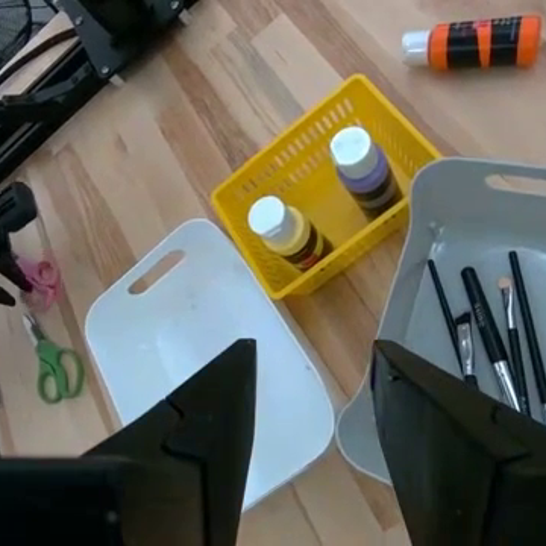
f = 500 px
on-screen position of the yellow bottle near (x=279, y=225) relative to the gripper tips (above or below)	Above.
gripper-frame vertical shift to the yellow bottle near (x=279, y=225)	Down: 3 centimetres.
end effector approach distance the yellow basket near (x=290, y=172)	33 centimetres.
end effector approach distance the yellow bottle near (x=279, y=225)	22 centimetres.
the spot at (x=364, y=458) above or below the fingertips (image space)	Below.
